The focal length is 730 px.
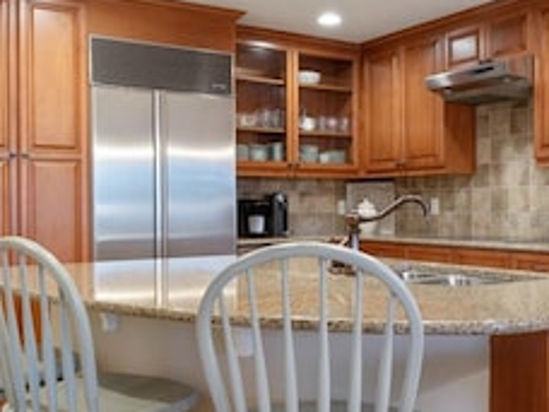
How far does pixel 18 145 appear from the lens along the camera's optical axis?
401 cm

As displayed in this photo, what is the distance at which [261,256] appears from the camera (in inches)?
53.5

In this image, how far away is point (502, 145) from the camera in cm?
478

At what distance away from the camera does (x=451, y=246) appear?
4.28 meters

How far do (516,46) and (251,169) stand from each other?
6.41 feet

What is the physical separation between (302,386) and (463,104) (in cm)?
355

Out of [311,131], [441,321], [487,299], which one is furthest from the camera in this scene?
[311,131]

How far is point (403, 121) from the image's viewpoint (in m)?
5.16

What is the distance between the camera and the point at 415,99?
506cm

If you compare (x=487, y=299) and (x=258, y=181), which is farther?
(x=258, y=181)

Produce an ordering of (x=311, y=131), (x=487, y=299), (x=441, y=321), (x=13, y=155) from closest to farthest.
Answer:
(x=441, y=321) → (x=487, y=299) → (x=13, y=155) → (x=311, y=131)

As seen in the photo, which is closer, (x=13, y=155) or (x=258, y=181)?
(x=13, y=155)

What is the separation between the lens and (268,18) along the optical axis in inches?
192

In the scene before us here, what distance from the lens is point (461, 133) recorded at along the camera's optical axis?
4.91 m

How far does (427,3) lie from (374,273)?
3.60m

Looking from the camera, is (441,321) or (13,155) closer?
(441,321)

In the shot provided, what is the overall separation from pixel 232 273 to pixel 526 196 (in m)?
3.65

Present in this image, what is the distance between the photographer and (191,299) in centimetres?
179

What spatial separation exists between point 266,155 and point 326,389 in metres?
4.01

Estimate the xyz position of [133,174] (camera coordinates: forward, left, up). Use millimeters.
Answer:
(4306, 800, 178)

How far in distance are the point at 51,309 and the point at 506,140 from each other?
360 cm

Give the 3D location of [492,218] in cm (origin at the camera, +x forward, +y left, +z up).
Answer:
(480, -147, -8)

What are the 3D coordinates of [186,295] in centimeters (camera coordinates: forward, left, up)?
(189, 22, -23)
